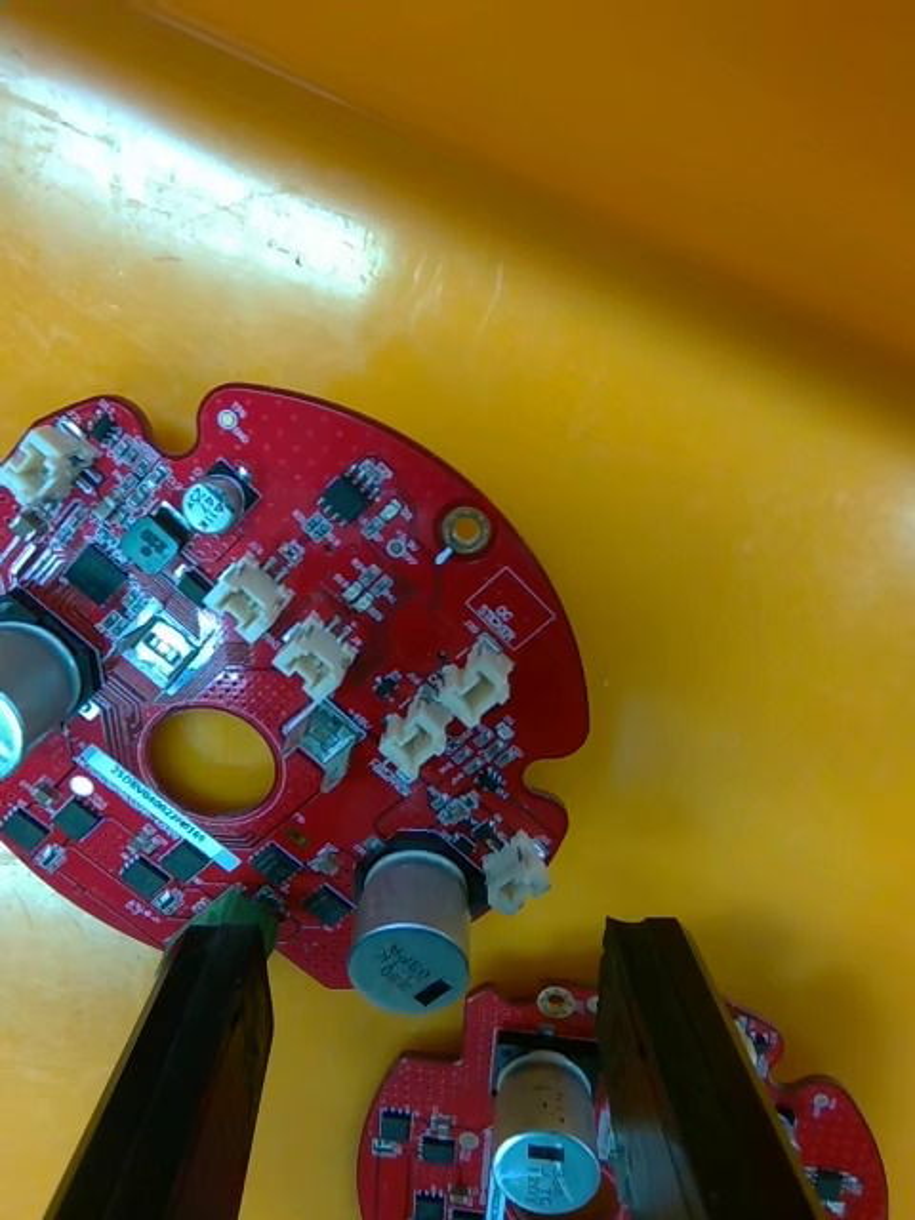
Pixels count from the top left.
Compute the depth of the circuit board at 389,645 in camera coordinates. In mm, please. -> 108 mm.
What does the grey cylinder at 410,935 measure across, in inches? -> 0.6 in.
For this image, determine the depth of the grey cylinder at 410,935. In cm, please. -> 10.2 cm.
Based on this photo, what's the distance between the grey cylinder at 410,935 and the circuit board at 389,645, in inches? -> 1.6 in.
